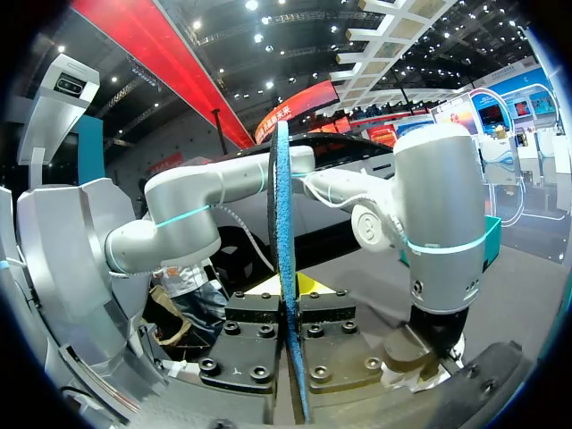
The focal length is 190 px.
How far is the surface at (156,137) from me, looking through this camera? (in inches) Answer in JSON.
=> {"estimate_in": 226.2}
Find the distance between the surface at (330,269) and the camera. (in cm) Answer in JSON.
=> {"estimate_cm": 88.5}
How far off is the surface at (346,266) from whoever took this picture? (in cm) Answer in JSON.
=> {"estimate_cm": 85.6}
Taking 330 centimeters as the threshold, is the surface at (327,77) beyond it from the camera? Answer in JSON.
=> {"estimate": true}
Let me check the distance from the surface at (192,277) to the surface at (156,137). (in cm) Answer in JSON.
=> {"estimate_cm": 709.1}
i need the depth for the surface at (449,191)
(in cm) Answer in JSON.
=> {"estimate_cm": 11.5}
